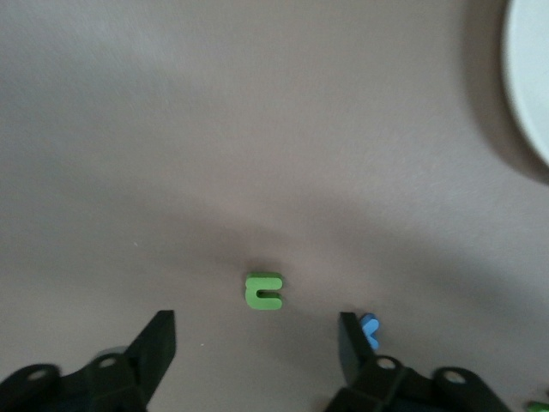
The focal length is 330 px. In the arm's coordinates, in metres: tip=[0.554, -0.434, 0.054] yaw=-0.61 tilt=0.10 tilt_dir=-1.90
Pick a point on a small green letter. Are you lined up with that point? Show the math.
Small green letter: pixel (260, 282)
Going straight down, the gripper lands at: (259, 288)
Error right in the image: about 0.001 m
Error up in the image: about 0.004 m
Image right, in the arm's axes = (cos(yaw), sin(yaw)) = (cos(-0.61), sin(-0.61)) = (0.820, -0.573)
Image up, in the arm's axes = (-sin(yaw), cos(yaw)) = (0.573, 0.820)
Move = error right * image right + error up * image up = 0.001 * (0.820, -0.573) + 0.004 * (0.573, 0.820) = (0.003, 0.003) m
Target = tip + move = (0.554, -0.434) + (0.003, 0.003) = (0.557, -0.431) m
Length of the move = sqrt(0.003^2 + 0.003^2) = 0.004 m
Lined up (within 0.02 m)? 0.004 < 0.02, so yes
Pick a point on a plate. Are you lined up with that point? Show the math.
Plate: pixel (525, 55)
Going straight down, the gripper lands at: (259, 288)
Error right in the image: about 0.155 m
Error up in the image: about 0.140 m
Image right, in the arm's axes = (cos(yaw), sin(yaw)) = (cos(-0.61), sin(-0.61)) = (0.820, -0.573)
Image up, in the arm's axes = (-sin(yaw), cos(yaw)) = (0.573, 0.820)
Move = error right * image right + error up * image up = 0.155 * (0.820, -0.573) + 0.140 * (0.573, 0.820) = (0.207, 0.026) m
Target = tip + move = (0.554, -0.434) + (0.207, 0.026) = (0.761, -0.408) m
Length of the move = sqrt(0.207^2 + 0.026^2) = 0.209 m
Lined up (within 0.02 m)? 0.209 >= 0.02, so no
